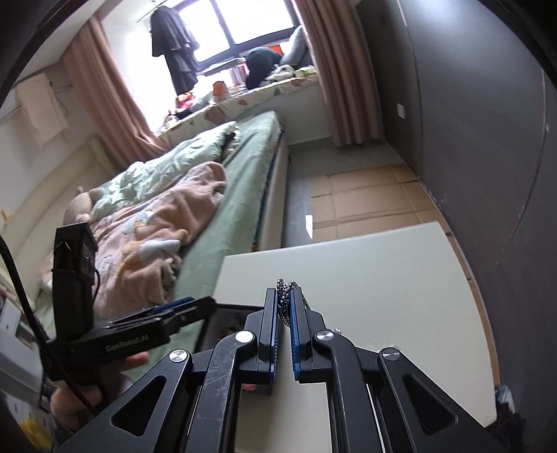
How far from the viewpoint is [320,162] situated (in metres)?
1.53

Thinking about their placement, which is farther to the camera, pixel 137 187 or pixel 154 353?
pixel 137 187

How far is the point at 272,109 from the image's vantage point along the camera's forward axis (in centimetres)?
147.2

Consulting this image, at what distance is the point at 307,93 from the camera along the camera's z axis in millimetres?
1355

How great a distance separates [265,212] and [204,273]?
1.433ft

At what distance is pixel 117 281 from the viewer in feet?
1.22

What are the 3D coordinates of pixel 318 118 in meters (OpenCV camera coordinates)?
(0.295, -0.968, 1.502)

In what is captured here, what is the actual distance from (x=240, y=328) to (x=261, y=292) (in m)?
0.09

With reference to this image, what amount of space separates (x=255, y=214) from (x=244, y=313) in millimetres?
441

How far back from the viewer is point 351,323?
274 mm

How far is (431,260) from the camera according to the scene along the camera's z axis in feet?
0.93

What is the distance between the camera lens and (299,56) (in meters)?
1.28

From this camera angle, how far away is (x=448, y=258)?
27.1cm

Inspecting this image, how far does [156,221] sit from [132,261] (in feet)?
0.51

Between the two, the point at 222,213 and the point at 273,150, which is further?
the point at 273,150

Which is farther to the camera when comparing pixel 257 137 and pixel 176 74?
pixel 176 74

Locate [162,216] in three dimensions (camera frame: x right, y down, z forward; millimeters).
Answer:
(-335, -66, 533)
